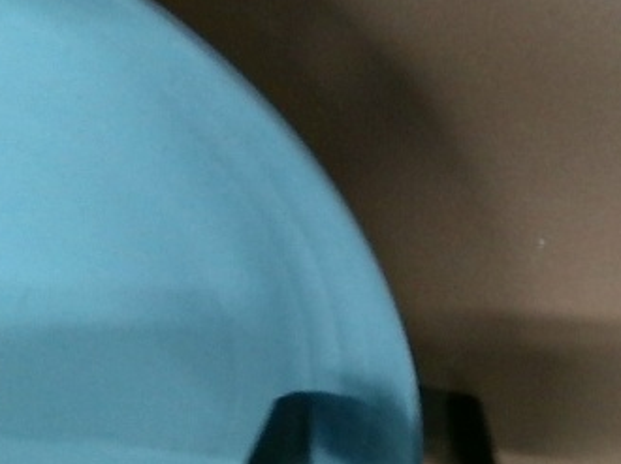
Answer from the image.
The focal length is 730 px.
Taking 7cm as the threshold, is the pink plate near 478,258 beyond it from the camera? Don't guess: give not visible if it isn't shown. not visible
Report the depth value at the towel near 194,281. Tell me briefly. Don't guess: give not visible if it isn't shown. not visible
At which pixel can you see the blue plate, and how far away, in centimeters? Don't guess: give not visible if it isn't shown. 49,239, 14.5cm
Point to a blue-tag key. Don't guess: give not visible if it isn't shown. not visible
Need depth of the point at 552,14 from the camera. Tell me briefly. Somewhere near 10.9cm.
